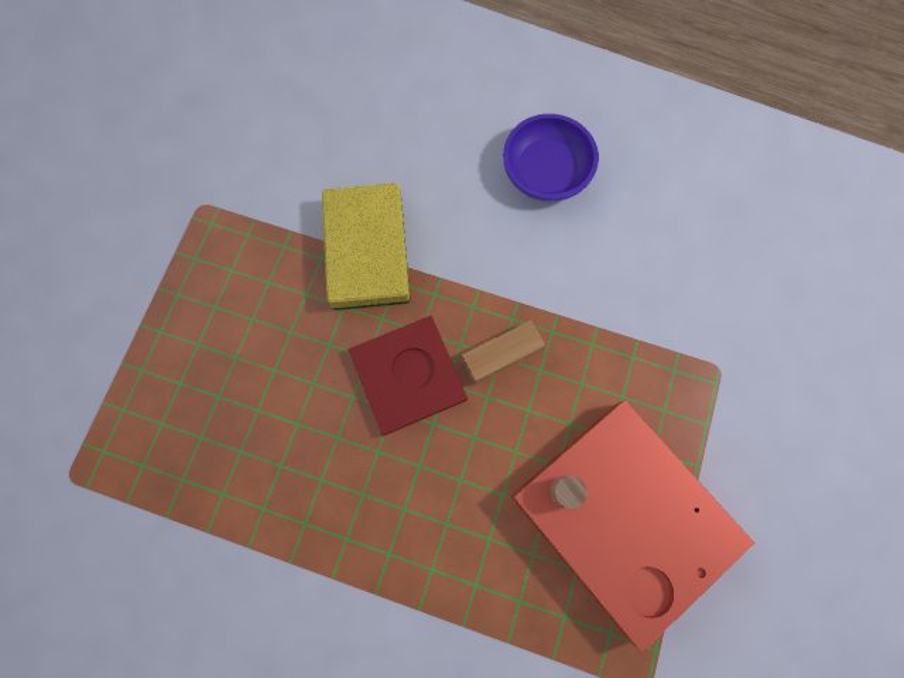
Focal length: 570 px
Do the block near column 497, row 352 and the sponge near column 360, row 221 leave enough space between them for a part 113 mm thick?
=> No.
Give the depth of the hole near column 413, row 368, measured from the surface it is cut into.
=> Approx. 5 mm.
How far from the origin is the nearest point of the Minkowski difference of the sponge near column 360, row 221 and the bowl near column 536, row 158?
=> Approx. 104 mm.
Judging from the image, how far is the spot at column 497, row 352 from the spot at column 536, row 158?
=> Approx. 208 mm.
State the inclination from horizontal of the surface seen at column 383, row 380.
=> Approx. 0°.
